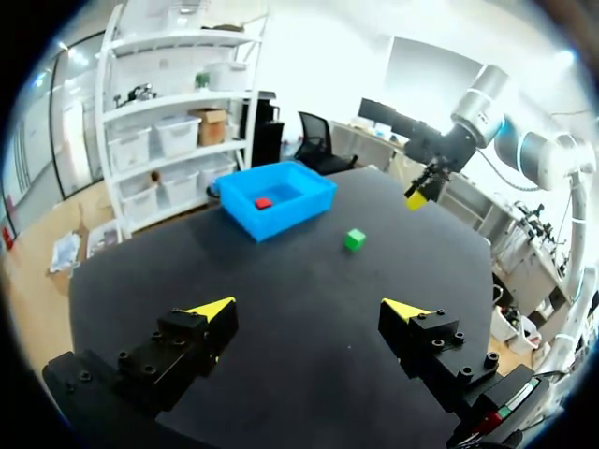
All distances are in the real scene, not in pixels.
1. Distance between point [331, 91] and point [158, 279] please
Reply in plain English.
As the crow flies, point [331, 91] to point [158, 279] is 118.0 inches.
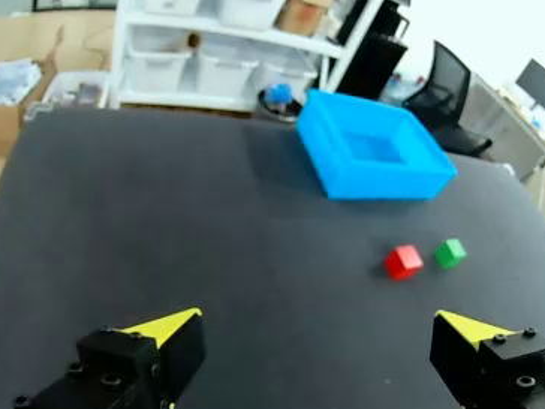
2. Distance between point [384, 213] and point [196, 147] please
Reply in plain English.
As the crow flies, point [384, 213] to point [196, 147] is 10.8 inches.
